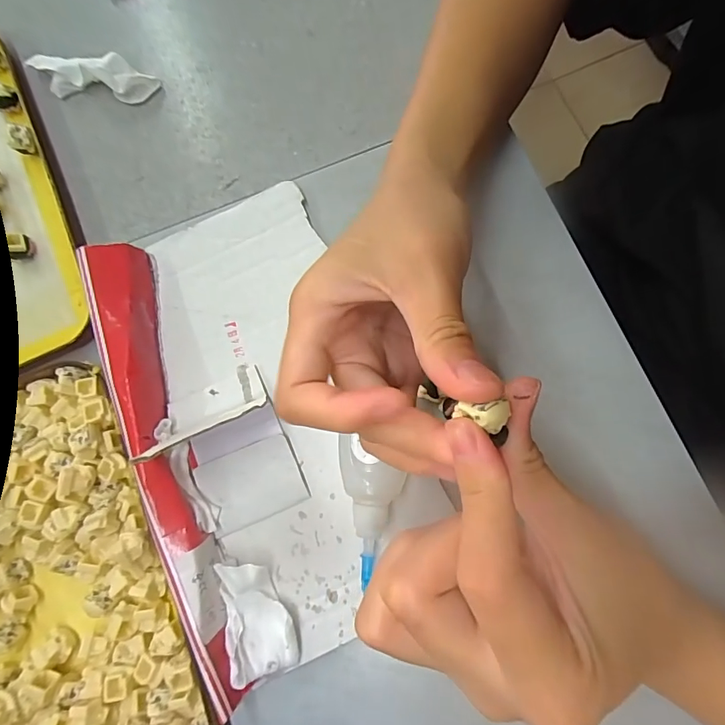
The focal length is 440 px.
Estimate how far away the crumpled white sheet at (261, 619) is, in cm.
21.2
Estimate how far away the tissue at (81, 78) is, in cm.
27.5
